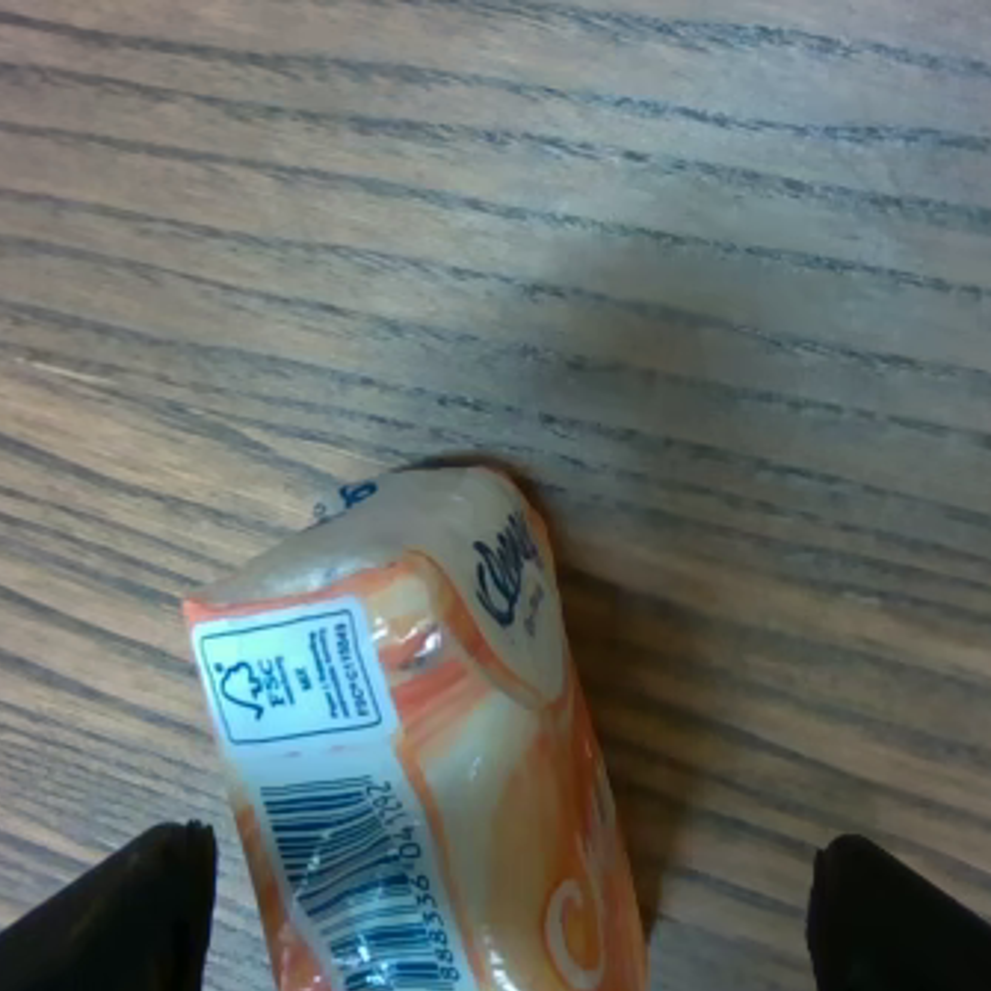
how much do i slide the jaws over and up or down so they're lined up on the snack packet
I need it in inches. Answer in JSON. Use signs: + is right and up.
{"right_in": -0.4, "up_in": 1.1}
